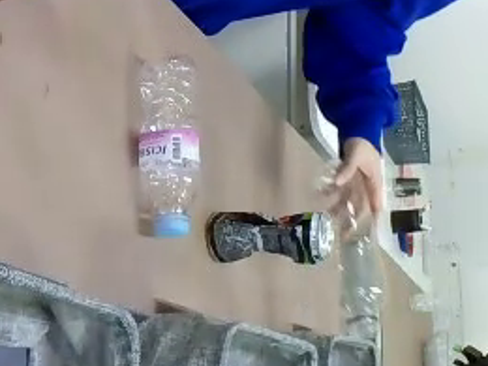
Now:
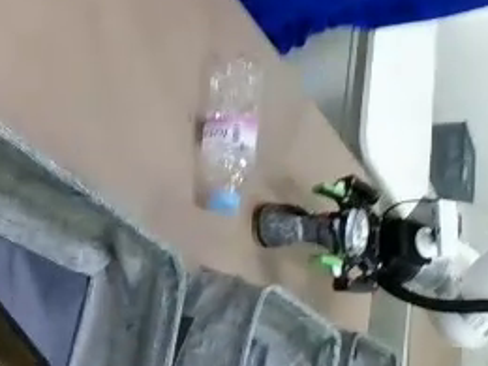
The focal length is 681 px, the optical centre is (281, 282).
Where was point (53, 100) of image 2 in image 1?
out of view
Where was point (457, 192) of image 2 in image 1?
[412, 153]
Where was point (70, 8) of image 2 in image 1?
out of view
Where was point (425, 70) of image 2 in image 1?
hidden
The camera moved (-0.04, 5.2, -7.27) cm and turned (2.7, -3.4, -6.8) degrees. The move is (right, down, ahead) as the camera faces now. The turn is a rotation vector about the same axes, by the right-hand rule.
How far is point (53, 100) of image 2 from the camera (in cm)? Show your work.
Match in image 1: out of view, so can't triangulate
Estimated depth ≈ 49.2 cm
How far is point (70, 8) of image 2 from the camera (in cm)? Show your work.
Match in image 1: out of view, so can't triangulate
Estimated depth ≈ 49.9 cm
